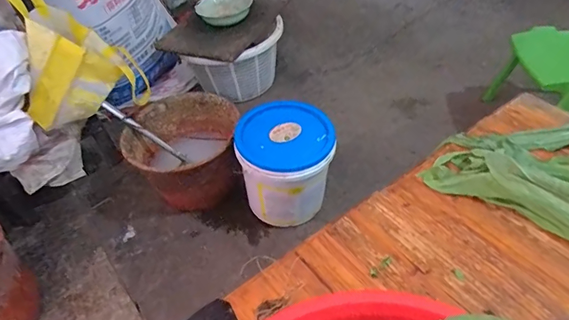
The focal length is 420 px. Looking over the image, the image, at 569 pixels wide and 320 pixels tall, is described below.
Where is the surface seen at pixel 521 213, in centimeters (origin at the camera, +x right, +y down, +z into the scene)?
(29.2, 6.6, 51.5)

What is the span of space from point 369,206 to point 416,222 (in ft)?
0.205

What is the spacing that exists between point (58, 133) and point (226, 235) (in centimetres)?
55.5

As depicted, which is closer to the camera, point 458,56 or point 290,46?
point 458,56

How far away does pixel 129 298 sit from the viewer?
3.641 ft

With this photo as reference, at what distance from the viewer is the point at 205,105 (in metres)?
1.307

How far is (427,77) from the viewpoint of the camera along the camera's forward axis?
1.528 m

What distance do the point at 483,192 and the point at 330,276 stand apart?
22.6 cm

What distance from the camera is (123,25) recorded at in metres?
1.559

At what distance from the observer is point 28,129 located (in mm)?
1020

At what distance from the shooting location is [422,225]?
52.1cm

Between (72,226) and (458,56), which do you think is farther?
(458,56)

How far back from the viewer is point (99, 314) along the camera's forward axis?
1075 millimetres

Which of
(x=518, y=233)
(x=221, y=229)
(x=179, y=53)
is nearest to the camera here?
(x=518, y=233)

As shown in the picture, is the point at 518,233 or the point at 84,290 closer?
the point at 518,233

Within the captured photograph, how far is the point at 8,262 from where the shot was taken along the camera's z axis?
897 mm

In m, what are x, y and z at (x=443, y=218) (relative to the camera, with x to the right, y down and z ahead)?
(0.200, 0.073, 0.525)

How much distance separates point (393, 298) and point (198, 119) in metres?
1.090

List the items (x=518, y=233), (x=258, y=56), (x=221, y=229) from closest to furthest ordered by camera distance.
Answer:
(x=518, y=233)
(x=221, y=229)
(x=258, y=56)

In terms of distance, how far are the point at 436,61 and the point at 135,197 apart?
3.875 ft

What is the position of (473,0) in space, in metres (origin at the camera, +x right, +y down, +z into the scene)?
(0.814, -0.687, 1.794)

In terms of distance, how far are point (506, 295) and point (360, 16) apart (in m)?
1.681

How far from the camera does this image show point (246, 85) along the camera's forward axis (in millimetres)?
1551
